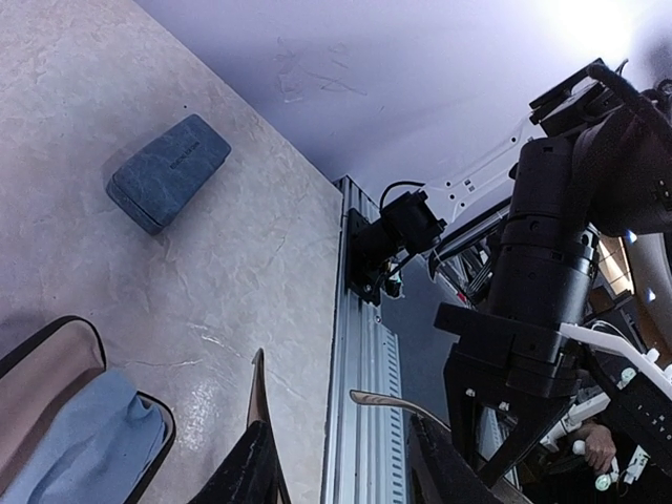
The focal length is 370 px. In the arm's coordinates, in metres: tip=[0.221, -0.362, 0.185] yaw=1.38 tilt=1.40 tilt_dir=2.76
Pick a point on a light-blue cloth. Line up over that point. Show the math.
Light-blue cloth: pixel (103, 438)
Where the gripper would land: (157, 484)
Error right in the image ≈ -0.031 m
Error up in the image ≈ 0.018 m
Image right, in the arm's axes = (cos(yaw), sin(yaw)) = (cos(1.38), sin(1.38)) = (0.190, 0.982)
Image up, in the arm's axes = (-sin(yaw), cos(yaw)) = (-0.982, 0.190)
Move = error right × image right + error up × image up = -0.031 × (0.190, 0.982) + 0.018 × (-0.982, 0.190) = (-0.024, -0.027) m
New position = tip + move = (0.221, -0.362) + (-0.024, -0.027) = (0.197, -0.389) m
Distance to move = √((-0.024)² + (-0.027)²) = 0.036 m
Already lined up (within 0.02 m)? 0.036 ≥ 0.02, so no
